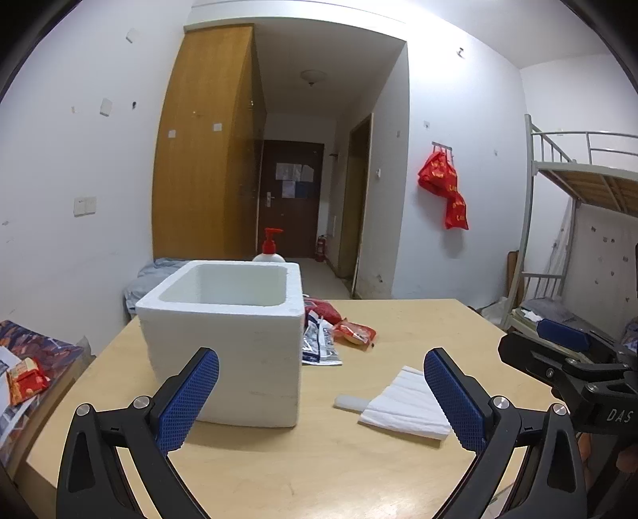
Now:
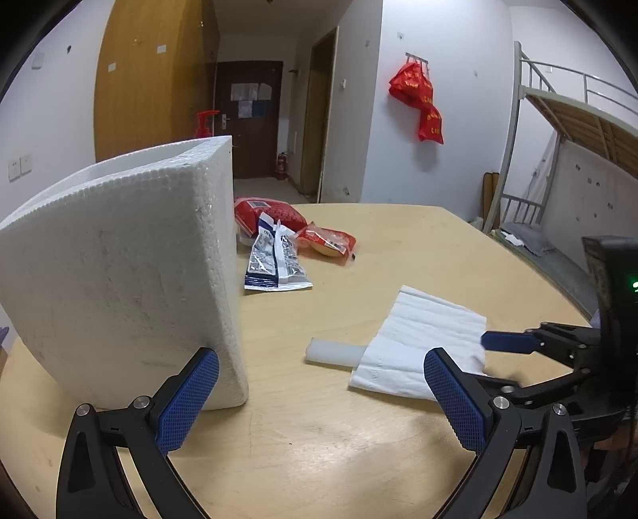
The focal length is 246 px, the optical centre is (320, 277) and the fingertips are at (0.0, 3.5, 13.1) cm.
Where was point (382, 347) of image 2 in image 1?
[382, 401]
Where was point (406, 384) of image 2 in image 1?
[392, 421]
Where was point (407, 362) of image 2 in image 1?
[396, 410]
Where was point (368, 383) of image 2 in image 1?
[370, 420]
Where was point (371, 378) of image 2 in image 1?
[372, 417]
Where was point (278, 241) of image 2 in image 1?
[321, 331]
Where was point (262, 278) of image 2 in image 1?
[309, 356]
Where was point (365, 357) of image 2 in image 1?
[370, 405]
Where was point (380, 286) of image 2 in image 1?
[389, 366]
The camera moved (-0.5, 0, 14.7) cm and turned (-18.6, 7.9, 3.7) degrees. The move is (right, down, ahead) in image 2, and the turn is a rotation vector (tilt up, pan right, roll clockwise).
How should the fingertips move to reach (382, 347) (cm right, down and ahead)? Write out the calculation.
In image 1: (382, 401)
Lens distortion: too large to triangulate
Depth ≈ 20.0 cm
Right of the camera ≈ 5.3 cm
Down from the camera ≈ 5.9 cm
Offset = (right, down, depth) − fingertips = (5.3, 5.9, 20.0) − (0.0, 3.5, 13.1) = (5.3, 2.4, 6.9) cm
Would the fingertips close on that exact spot? no
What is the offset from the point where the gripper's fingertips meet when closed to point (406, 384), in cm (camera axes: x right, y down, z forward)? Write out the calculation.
In image 1: (392, 421)
Lens distortion: too large to triangulate
Depth ≈ 16.6 cm
Right of the camera ≈ 6.5 cm
Down from the camera ≈ 8.0 cm
Offset = (right, down, depth) − fingertips = (6.5, 8.0, 16.6) − (0.0, 3.5, 13.1) = (6.5, 4.5, 3.5) cm
Would the fingertips close on that exact spot? no
